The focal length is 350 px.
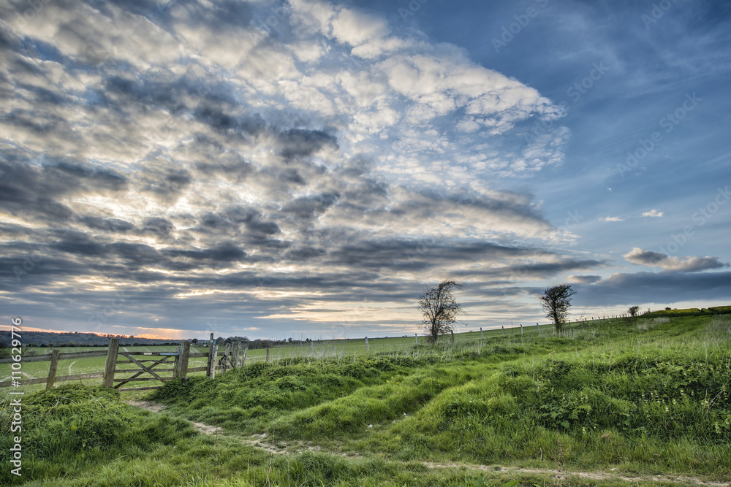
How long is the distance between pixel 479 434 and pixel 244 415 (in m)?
7.66

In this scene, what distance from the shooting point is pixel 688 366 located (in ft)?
31.0

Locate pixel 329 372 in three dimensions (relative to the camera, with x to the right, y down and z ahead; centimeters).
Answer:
(-176, 627, 1702)

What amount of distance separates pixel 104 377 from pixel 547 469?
58.0 ft

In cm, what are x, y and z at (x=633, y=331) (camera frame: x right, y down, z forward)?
(2927, 958, 3816)

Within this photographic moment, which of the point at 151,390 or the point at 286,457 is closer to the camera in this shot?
the point at 286,457

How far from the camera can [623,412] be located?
8516mm

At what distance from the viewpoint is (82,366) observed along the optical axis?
104 feet

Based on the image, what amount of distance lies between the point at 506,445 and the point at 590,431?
2.07 meters

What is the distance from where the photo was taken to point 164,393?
15711 mm

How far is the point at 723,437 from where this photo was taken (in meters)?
7.35

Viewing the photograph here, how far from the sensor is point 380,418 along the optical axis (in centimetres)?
1132

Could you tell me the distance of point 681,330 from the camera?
113ft

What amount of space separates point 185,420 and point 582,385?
11.8m

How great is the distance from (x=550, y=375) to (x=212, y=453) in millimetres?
9798

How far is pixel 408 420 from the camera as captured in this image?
33.6 feet

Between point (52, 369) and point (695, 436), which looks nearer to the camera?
point (695, 436)

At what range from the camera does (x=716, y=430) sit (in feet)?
24.5

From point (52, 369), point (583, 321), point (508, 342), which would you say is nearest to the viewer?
point (52, 369)

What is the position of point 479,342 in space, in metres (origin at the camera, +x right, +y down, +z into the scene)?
(10.44, 9.08, 31.89)

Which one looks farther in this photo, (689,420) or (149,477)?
(689,420)

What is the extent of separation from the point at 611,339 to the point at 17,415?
3895 centimetres

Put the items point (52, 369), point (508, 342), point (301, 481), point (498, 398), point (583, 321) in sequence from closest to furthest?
point (301, 481) < point (498, 398) < point (52, 369) < point (508, 342) < point (583, 321)
